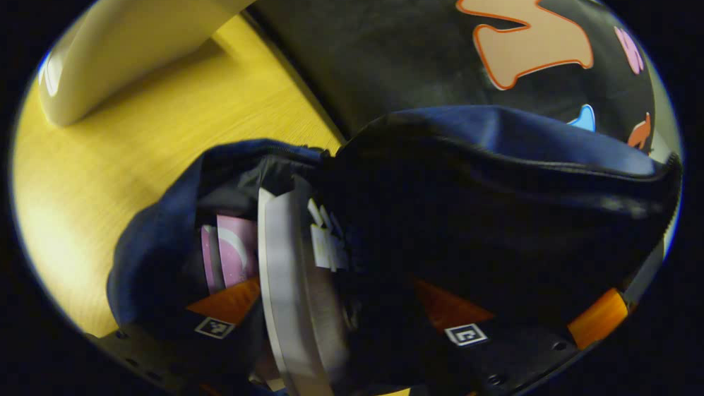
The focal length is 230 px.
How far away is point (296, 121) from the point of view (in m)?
0.34

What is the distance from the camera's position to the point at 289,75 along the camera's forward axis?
33.6 cm

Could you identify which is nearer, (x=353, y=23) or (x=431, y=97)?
(x=353, y=23)

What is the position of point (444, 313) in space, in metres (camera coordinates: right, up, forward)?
(0.041, -0.059, 0.082)

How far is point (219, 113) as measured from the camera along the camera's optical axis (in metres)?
0.22

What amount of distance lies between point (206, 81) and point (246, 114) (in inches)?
3.00

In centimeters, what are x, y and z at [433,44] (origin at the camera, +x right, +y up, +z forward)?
(12.8, 25.8, 25.0)

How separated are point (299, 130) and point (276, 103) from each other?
0.06 metres

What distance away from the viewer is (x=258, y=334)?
70 mm

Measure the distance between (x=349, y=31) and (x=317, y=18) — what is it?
6.0 cm

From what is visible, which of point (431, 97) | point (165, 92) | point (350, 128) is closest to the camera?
point (165, 92)

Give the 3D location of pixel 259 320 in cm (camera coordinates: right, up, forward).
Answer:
(-4.0, -6.2, 8.0)

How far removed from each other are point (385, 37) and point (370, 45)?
0.03 meters

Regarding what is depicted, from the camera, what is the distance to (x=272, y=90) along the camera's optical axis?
0.30m

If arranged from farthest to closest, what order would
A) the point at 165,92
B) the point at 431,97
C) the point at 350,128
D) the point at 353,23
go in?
the point at 350,128
the point at 431,97
the point at 353,23
the point at 165,92

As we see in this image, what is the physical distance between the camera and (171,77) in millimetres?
148

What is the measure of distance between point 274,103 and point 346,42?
0.16 m

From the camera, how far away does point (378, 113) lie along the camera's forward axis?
0.37 m

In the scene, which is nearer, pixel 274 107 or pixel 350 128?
pixel 274 107

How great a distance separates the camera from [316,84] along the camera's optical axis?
35.3cm

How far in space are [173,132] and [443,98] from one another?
0.37 m

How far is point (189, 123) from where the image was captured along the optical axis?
0.18m
